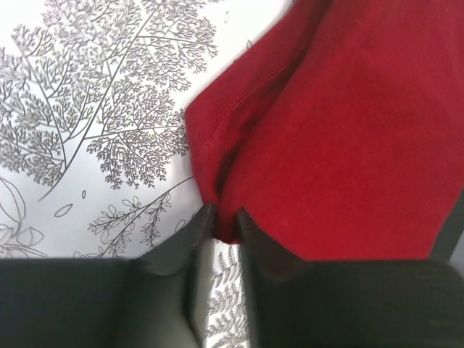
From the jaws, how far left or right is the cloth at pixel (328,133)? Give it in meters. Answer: 0.067 right
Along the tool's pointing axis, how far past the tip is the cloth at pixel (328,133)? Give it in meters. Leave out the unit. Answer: 0.058
